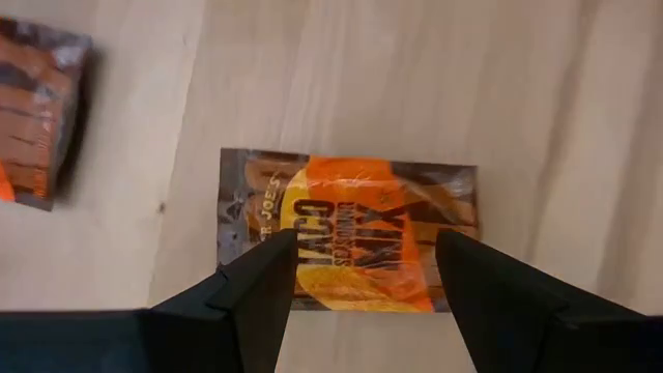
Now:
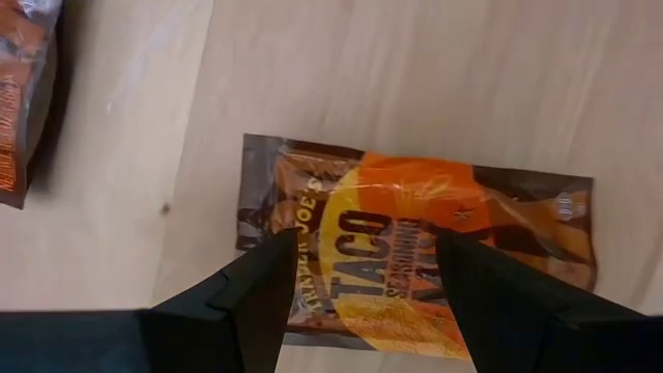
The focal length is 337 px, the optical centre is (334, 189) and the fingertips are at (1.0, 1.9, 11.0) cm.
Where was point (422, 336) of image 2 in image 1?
[364, 295]
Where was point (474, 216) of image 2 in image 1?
[393, 197]
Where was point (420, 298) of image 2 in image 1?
[360, 265]
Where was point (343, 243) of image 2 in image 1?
[298, 225]
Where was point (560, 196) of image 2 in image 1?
[453, 180]
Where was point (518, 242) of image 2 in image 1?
[426, 215]
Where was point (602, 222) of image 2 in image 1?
[484, 196]
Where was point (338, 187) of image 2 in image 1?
[292, 182]
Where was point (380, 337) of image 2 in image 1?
[332, 298]
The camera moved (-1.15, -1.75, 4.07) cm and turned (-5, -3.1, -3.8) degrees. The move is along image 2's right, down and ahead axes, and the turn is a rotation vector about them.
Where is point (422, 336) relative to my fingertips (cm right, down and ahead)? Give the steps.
In image 1: (364, 295)
Lens distortion: small
Without the rotation = (364, 295) rotated by (5, 3.1, 3.8) degrees = (376, 266)
Shift in y = 266 - 336 = -70 px
Pixels from centre = 266 - 189 = 77 px
Depth = (focal length * move down - pixels from centre * move ahead) / shift = (337 * (-1.75) - 77 * 4.07) / (-70) = (-589.75 - 313.39) / (-70) = -903.14 / (-70) = 12.9 cm
Right of the camera = (x - centre x) * depth / focal length = (422 - 334) * 12.9 / 337 = 3.4 cm
Down from the camera = (y - centre y) * depth / focal length = (336 - 189) * 12.9 / 337 = 5.6 cm
Offset = (right, down, depth) - fingertips = (3.4, 5.6, 12.9) - (1.0, 1.9, 11.0) = (2.4, 3.7, 1.9) cm
If I closed now, would that point be between the fingertips? no
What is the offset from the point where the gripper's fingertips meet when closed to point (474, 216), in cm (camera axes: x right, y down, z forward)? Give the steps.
In image 1: (393, 197)
Lens distortion: small
Without the rotation = (393, 197) rotated by (5, 3.1, 3.8) degrees = (412, 172)
Shift in x = 412 - 474 = -62 px
Pixels from centre = 412 - 334 = 78 px
Depth = (focal length * move right - pixels from centre * move ahead) / shift = (337 * (-1.15) - 78 * 4.07) / (-62) = (-387.55 - 317.46) / (-62) = -705.01 / (-62) = 11.4 cm
Right of the camera = (x - centre x) * depth / focal length = (474 - 334) * 11.4 / 337 = 4.7 cm
Down from the camera = (y - centre y) * depth / focal length = (216 - 189) * 11.4 / 337 = 0.9 cm
Offset = (right, down, depth) - fingertips = (4.7, 0.9, 11.4) - (1.0, 1.9, 11.0) = (3.7, -1.0, 0.4) cm
If I closed now, would that point be between the fingertips? maybe
